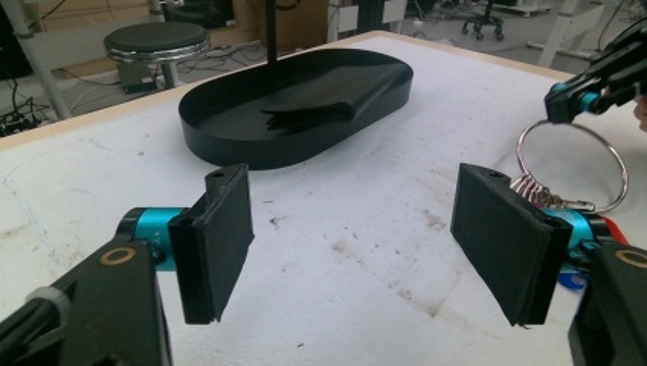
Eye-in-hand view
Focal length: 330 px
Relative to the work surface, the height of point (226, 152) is 0.7 inches.
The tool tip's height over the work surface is 3.7 inches.
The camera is 6.7 inches above the work surface.
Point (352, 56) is 0.9 inches above the work surface.
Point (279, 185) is 0.0 inches above the work surface.
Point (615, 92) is 2.9 inches above the work surface.
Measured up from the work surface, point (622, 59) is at 3.5 inches.
